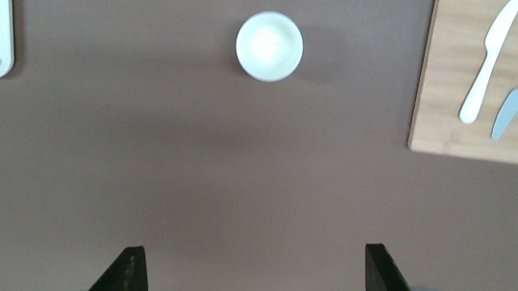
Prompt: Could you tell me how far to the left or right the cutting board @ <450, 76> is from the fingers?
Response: 9.3 inches right

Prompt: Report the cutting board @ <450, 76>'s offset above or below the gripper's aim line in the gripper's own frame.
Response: 2.9 inches up

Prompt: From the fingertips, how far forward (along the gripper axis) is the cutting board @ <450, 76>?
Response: 13.0 inches

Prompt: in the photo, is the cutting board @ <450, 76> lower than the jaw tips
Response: no

